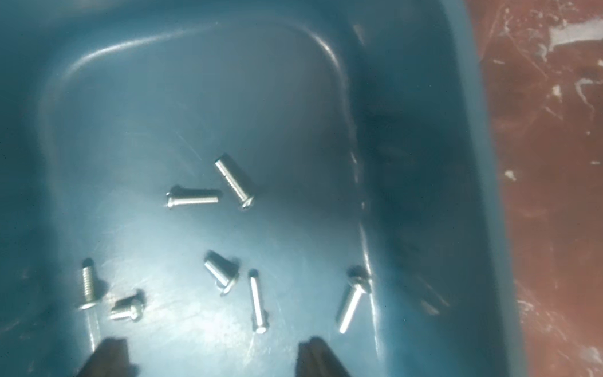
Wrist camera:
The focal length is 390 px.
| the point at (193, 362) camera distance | 0.18 meters |
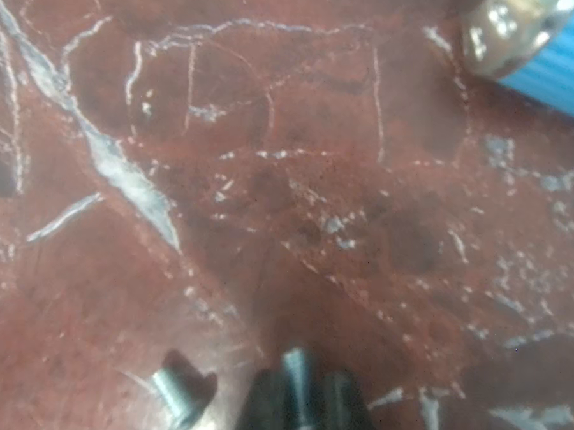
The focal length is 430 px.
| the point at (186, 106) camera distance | 0.10 meters |
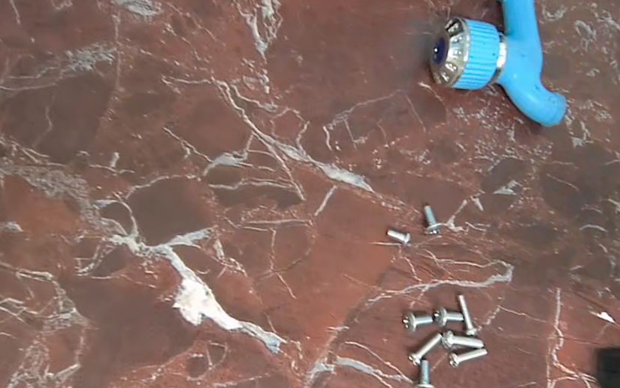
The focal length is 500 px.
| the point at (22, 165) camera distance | 0.29 meters |
